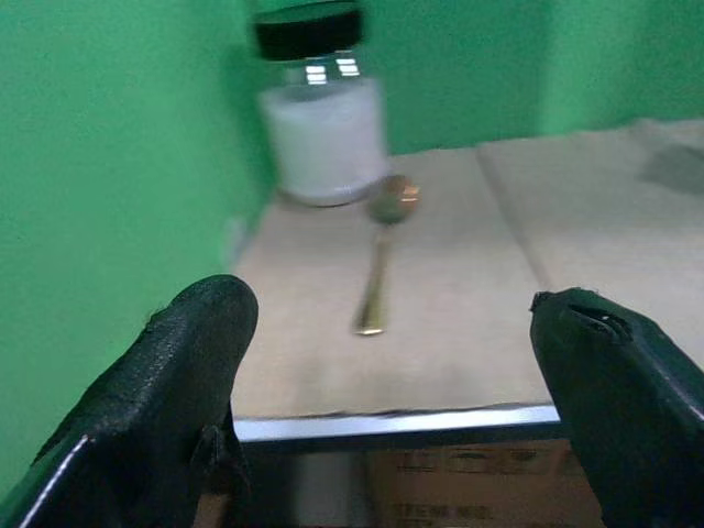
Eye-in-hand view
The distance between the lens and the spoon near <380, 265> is thirty-seven centimetres.
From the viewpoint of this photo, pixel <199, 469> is seven centimetres away.
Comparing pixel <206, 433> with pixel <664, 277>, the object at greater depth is pixel <664, 277>.
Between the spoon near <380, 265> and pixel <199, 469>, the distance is thirty-one centimetres.
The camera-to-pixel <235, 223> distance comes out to thirty-nine centimetres.
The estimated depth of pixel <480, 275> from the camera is thirty-five centimetres.
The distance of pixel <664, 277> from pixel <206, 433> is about thirty-four centimetres.
